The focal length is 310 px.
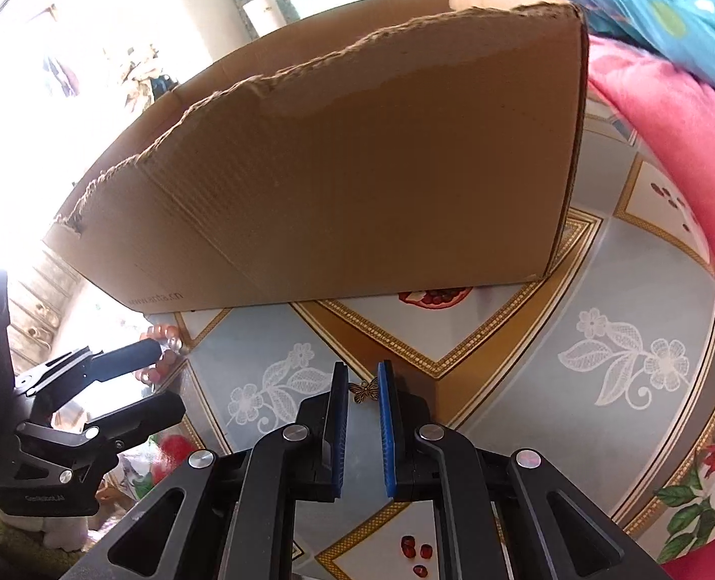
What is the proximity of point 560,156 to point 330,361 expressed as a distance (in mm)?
129

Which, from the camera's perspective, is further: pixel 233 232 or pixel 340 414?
pixel 233 232

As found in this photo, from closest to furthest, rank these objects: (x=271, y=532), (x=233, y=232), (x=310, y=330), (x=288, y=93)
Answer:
(x=271, y=532) < (x=288, y=93) < (x=233, y=232) < (x=310, y=330)

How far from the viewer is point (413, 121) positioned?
78 millimetres

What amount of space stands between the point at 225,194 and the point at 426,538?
0.153 meters

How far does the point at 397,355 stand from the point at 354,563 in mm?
96

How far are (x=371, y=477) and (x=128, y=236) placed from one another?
0.547 feet

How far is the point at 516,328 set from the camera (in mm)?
122

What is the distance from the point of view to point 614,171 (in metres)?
0.140

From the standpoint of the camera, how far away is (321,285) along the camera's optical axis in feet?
0.508

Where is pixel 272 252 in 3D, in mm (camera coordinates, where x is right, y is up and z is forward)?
(-39, 17, 136)

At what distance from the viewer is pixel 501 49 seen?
0.054 meters

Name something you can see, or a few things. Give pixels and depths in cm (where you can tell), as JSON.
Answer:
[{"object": "small bronze butterfly charm", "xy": [365, 391], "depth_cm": 13.1}, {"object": "torn-rimmed box", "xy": [359, 169], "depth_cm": 9.4}, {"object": "pink blanket", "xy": [687, 144]}, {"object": "fruit-printed tablecloth", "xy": [510, 371], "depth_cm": 11.4}]

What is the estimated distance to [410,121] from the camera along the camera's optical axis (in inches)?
3.07

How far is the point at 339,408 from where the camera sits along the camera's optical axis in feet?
0.295

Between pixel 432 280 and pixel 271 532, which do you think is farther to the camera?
pixel 432 280

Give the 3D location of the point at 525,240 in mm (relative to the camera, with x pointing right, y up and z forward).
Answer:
(68, 21, 112)

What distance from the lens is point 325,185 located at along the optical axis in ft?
0.331
